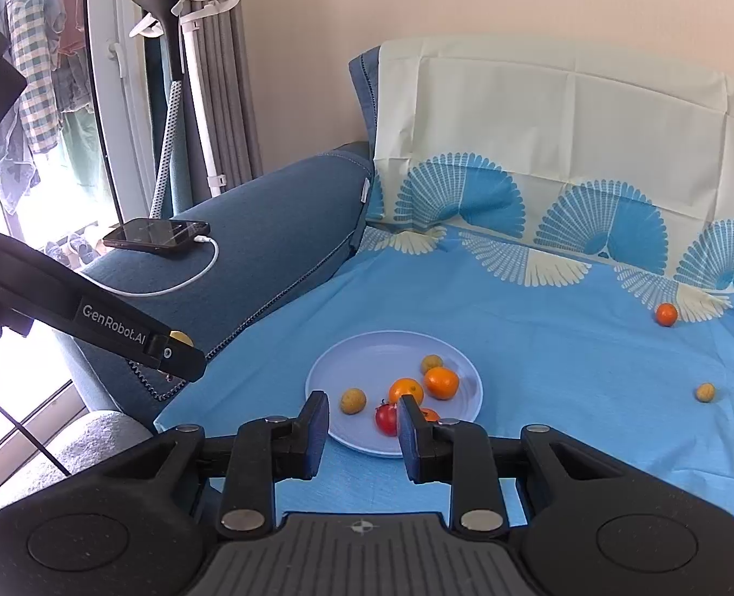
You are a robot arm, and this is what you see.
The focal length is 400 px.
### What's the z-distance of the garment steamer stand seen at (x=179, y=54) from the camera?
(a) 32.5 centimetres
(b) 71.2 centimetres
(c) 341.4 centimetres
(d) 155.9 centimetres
b

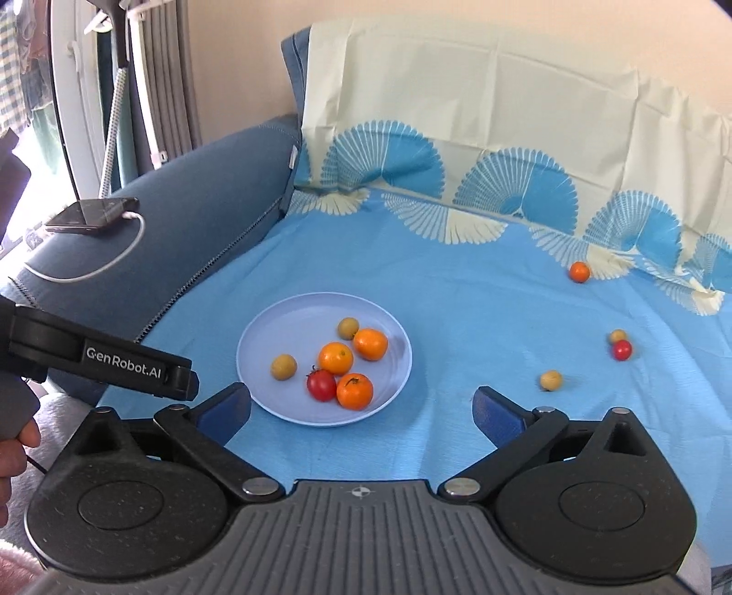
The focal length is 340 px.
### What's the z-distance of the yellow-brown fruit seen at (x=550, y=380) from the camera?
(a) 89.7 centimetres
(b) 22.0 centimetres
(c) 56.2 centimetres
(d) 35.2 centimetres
d

